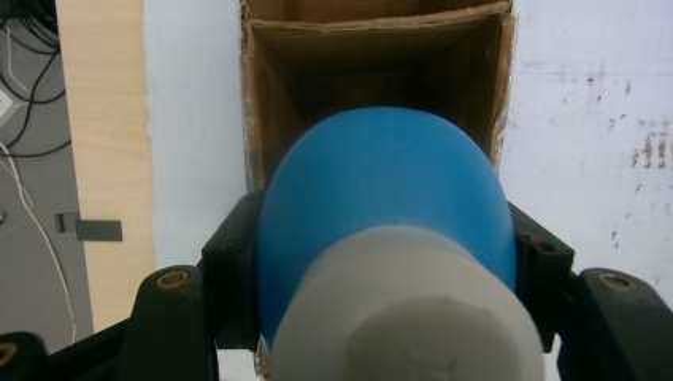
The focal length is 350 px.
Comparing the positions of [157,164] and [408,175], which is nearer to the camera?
[408,175]

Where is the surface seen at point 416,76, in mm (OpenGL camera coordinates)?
(63, 91, -272)

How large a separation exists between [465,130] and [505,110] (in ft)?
0.085

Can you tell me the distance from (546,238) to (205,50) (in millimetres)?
300

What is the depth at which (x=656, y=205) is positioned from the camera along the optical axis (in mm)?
299

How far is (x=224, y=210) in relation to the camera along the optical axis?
31.9cm

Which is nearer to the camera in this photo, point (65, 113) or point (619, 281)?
point (619, 281)

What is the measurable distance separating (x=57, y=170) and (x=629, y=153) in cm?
137.3

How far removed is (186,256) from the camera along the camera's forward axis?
1.095 ft

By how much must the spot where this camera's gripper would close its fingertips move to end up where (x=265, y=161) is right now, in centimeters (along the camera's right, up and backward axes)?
(-4.0, 2.0, -3.4)

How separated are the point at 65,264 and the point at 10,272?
0.193 m

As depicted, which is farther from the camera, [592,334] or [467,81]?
[467,81]

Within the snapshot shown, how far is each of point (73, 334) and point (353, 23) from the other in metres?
1.474

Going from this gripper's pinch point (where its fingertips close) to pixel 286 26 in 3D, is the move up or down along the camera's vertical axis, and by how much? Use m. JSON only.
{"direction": "up", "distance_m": 0.067}

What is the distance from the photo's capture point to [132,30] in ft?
1.005

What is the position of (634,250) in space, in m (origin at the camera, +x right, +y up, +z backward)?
(0.266, -0.053, -0.306)

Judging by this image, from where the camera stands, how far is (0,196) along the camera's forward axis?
1.094 m

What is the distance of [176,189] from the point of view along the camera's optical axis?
319 millimetres

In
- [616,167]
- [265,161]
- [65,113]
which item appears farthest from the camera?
[65,113]

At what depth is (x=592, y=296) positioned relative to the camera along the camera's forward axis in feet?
0.208

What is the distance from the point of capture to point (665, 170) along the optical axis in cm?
29.4

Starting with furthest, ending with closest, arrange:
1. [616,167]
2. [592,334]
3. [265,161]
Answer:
[616,167] → [265,161] → [592,334]

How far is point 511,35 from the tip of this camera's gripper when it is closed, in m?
0.086

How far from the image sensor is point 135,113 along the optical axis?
0.320 m

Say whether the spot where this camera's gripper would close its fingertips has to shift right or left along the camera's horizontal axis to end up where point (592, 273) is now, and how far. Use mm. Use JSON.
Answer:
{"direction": "right", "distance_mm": 42}

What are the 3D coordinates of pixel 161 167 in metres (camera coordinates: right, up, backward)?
(-0.162, 0.022, -0.316)

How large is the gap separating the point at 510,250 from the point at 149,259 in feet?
1.163
